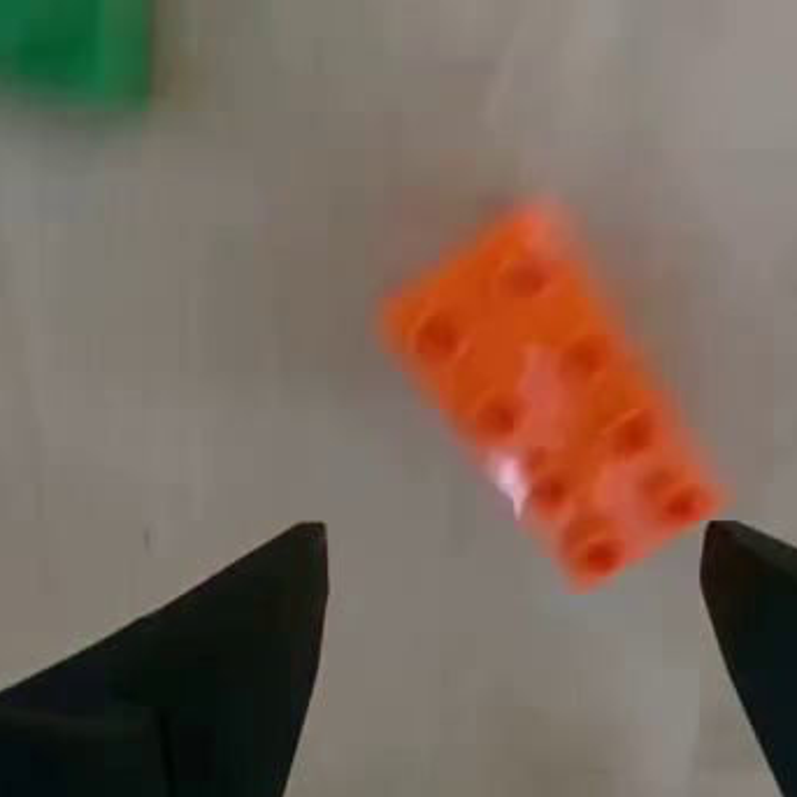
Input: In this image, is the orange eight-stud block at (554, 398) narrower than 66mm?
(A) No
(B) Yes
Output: B
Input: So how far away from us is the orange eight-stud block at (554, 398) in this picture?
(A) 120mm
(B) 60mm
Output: A
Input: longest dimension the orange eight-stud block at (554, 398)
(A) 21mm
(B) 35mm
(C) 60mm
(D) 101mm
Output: C
